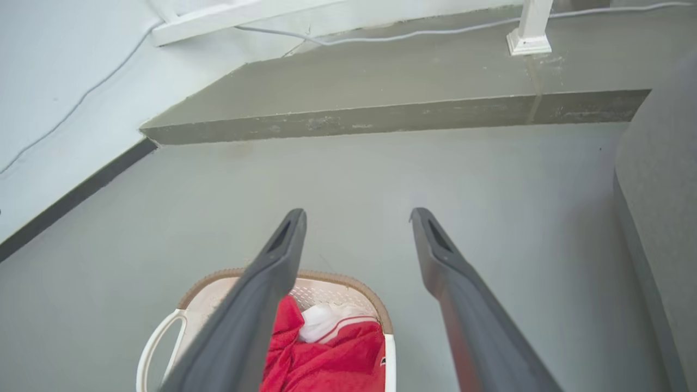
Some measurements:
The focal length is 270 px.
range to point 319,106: 58.9 centimeters
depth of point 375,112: 55.5 centimeters
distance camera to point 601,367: 30.3 centimeters
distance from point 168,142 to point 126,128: 10.7 centimeters
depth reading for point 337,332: 37.0 centimeters
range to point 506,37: 55.4 centimeters
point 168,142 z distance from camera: 78.6 centimeters
